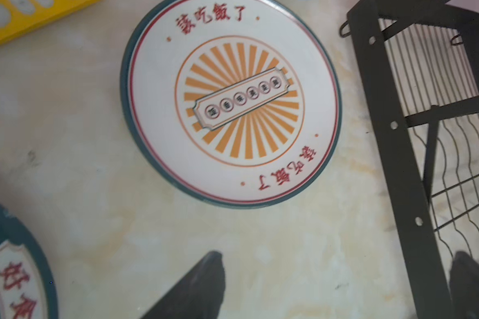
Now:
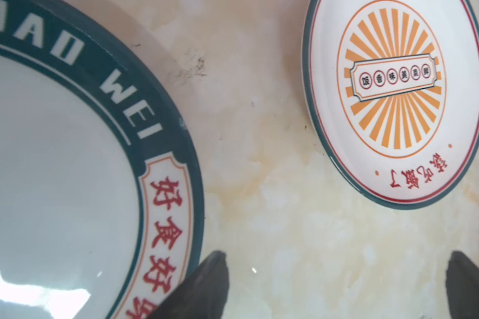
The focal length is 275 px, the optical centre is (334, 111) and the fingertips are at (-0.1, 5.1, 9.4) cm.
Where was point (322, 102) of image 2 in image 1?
[164, 146]
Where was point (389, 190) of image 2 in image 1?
[258, 193]
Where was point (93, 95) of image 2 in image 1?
out of view
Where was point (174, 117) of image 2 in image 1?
out of view
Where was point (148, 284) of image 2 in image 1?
out of view
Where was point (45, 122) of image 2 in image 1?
out of view
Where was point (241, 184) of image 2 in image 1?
[105, 241]
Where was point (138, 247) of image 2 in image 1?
out of view
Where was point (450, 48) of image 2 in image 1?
[295, 56]
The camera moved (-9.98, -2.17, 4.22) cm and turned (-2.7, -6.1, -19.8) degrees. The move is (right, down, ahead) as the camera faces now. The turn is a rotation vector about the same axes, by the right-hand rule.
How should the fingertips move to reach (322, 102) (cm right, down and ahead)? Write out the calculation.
Match in image 1: (164, 146)
Lens distortion: small
Corrected for the turn = (164, 146) rotated by (2.7, 6.1, 19.8) degrees = (202, 80)
Parallax in x = 202 − 322 = -120 px
Pixels from centre = 202 − 334 = -132 px
Depth = (focal length × move right − pixels from centre × move ahead) / parallax = (275 × (-9.98) − (-132) × 4.22) / (-120) = (-2744.5 − (-557.04)) / (-120) = -2187.46 / (-120) = 18.2 cm
Right of the camera = (x − centre x) × depth / focal length = (322 − 334) × 18.2 / 275 = -0.8 cm
Down from the camera = (y − centre y) × depth / focal length = (102 − 111) × 18.2 / 275 = -0.6 cm
From the fingertips = (right, down, depth) − fingertips = (-0.8, -0.6, 18.2) − (-0.1, 5.1, 9.4) = (-0.7, -5.7, 8.8) cm
If I closed now, would that point be between the fingertips? no
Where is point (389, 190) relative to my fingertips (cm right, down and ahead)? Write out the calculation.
Match in image 1: (258, 193)
Lens distortion: small
Corrected for the turn = (258, 193) rotated by (2.7, 6.1, 19.8) degrees = (269, 153)
Parallax in x = 269 − 389 = -120 px
Pixels from centre = 269 − 334 = -65 px
Depth = (focal length × move right − pixels from centre × move ahead) / parallax = (275 × (-9.98) − (-65) × 4.22) / (-120) = (-2744.5 − (-274.3)) / (-120) = -2470.2 / (-120) = 20.6 cm
Right of the camera ≈ 4.1 cm
Down from the camera ≈ 5.6 cm
From the fingertips = (right, down, depth) − fingertips = (4.1, 5.6, 20.6) − (-0.1, 5.1, 9.4) = (4.2, 0.5, 11.2) cm
If I closed now, would that point be between the fingertips? no
